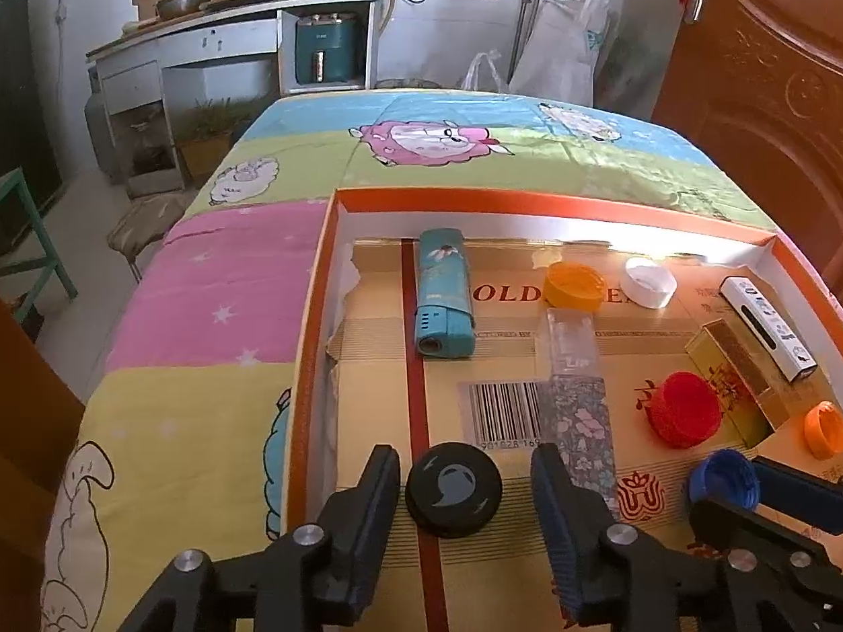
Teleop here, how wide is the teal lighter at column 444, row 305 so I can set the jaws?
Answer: About 0.021 metres across.
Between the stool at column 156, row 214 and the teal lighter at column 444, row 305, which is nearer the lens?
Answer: the teal lighter
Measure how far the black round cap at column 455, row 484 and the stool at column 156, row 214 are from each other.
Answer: roughly 1.147 metres
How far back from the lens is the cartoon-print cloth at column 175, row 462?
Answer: About 0.120 metres from the camera.
